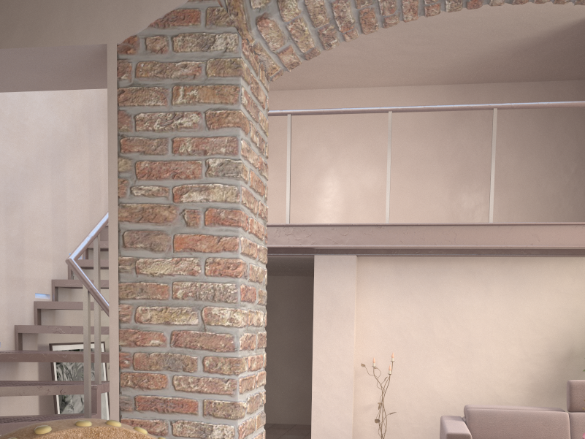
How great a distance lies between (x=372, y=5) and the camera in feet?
8.03

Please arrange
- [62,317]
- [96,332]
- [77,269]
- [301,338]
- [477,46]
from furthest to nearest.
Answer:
[301,338] > [477,46] > [62,317] > [96,332] > [77,269]

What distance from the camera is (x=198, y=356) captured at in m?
2.16

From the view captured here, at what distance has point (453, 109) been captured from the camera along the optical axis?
19.2 feet

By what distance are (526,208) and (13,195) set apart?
5.69 metres

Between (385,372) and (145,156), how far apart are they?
4.54 metres

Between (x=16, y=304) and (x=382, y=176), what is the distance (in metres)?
4.85

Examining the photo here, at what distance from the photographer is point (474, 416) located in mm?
5115

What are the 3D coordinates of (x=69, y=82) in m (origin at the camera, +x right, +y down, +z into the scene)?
(-0.83, -0.49, 2.72)

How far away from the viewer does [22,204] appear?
5.12 m

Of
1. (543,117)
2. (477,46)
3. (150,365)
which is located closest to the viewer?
(150,365)

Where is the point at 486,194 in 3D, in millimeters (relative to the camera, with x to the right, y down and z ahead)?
(2325, -288, 8187)

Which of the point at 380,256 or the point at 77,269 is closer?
the point at 77,269

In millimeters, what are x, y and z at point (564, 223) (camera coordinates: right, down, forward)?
(2236, 33, 5517)

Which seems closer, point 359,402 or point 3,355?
point 3,355

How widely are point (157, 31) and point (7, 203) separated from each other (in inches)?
121

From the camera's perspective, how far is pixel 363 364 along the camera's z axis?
623 cm

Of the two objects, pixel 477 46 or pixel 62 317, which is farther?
pixel 477 46

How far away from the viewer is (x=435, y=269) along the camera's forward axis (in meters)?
6.37

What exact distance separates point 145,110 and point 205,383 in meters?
0.91

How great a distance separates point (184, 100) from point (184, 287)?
23.4 inches

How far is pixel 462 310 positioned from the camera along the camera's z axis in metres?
6.26

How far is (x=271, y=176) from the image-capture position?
871 centimetres
